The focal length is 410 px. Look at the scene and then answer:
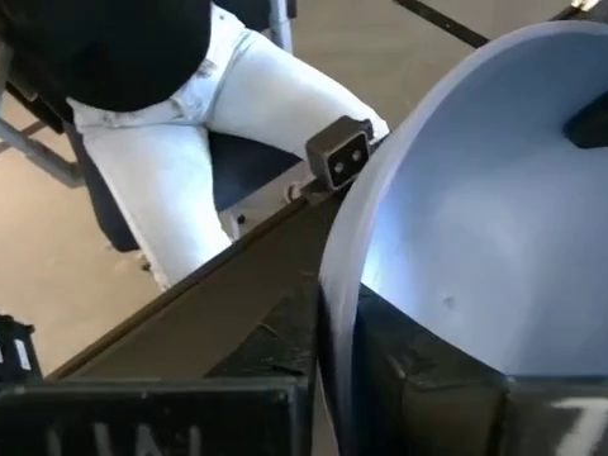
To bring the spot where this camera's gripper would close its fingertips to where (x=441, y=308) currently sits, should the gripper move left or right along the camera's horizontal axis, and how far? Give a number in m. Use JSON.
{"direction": "right", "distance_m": 0.042}

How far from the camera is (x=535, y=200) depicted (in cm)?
15.8

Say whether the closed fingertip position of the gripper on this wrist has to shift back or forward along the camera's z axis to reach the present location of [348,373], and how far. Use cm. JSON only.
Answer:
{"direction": "back", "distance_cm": 2.7}

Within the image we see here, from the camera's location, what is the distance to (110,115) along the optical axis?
2.426 feet

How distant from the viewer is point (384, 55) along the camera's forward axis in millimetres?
1656

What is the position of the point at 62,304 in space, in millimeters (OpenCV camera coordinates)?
(-809, 257, 1365)

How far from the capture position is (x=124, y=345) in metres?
0.330

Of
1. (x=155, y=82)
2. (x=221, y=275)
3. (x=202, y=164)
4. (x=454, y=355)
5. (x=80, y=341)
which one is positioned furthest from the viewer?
(x=80, y=341)

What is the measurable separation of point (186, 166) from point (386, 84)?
1058mm

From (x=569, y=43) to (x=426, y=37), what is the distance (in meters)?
1.760

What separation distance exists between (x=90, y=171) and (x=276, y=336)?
89.3 cm

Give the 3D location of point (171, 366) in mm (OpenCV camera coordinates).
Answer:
(-102, 106, 315)

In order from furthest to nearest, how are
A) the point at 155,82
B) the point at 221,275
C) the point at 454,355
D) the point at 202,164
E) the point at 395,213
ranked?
the point at 202,164 → the point at 155,82 → the point at 221,275 → the point at 395,213 → the point at 454,355

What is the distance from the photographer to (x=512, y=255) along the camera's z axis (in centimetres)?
16.1

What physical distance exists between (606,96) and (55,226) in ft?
5.783

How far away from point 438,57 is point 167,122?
1227 millimetres

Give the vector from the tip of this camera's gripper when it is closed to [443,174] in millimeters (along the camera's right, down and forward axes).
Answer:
(40, -37, 34)

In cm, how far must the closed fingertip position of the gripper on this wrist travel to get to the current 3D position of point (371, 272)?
2.7

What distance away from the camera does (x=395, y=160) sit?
9.0cm

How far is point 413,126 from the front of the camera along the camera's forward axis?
0.092 meters

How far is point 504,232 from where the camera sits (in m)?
0.159

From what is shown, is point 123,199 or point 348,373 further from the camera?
point 123,199

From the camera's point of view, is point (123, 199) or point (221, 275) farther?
point (123, 199)

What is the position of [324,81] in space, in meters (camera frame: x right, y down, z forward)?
(0.039, -0.274, 0.776)

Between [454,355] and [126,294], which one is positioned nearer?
[454,355]

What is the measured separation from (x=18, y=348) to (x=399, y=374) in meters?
0.606

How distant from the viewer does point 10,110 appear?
1.593m
